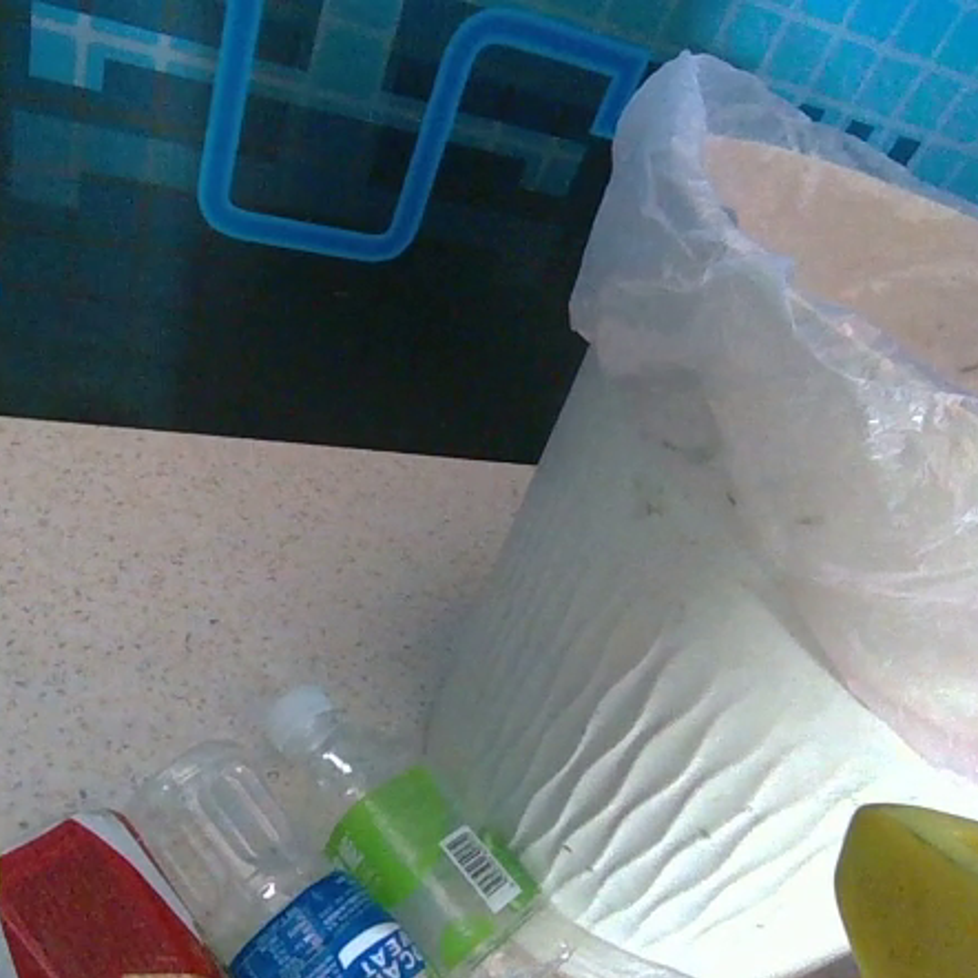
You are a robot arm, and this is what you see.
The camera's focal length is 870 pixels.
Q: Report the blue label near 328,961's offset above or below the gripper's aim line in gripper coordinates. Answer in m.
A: Down: 0.194 m
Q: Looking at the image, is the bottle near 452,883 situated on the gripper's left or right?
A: Right
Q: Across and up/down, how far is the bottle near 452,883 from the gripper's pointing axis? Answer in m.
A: Right: 0.016 m, down: 0.202 m
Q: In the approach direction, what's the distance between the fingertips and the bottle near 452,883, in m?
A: 0.168 m
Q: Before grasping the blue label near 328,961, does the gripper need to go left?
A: Yes
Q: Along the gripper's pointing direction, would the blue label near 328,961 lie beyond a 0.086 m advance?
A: Yes
